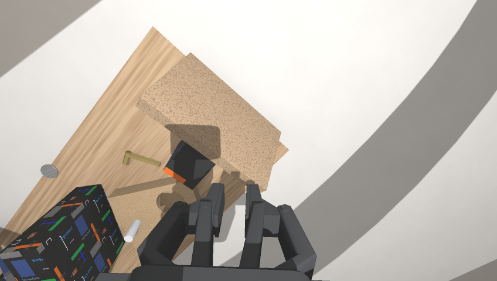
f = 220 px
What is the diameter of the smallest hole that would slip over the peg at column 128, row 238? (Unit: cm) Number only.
1.2
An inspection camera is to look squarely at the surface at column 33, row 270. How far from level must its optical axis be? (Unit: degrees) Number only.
90
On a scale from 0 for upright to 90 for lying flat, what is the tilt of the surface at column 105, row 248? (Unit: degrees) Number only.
0
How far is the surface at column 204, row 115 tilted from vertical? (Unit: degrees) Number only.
31
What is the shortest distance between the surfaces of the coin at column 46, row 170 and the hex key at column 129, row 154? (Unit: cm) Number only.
9.7
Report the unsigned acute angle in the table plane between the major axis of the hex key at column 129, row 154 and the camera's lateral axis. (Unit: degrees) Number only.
24
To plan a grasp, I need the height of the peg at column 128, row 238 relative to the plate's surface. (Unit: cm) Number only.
3.2
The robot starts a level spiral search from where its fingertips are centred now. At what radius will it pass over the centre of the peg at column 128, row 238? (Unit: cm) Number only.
21.9
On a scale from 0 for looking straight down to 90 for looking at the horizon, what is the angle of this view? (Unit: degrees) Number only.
22
